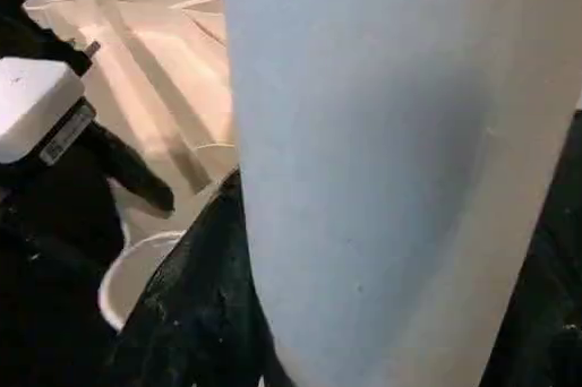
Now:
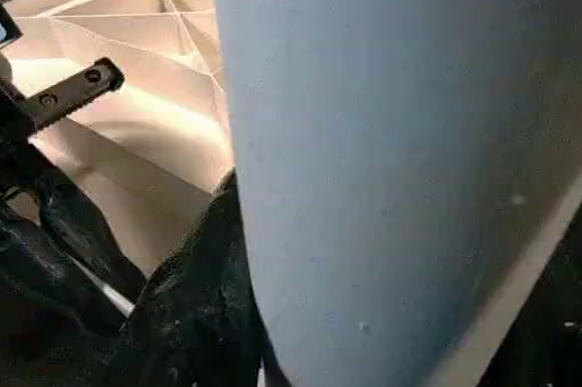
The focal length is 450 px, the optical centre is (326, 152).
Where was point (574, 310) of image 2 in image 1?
on the gripper
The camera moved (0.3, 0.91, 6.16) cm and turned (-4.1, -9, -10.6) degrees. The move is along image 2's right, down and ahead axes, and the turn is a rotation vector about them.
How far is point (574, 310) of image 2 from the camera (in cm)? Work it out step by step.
Match in image 1: it moves with the camera, so can't triangulate
Depth by eye: about 6.5 cm
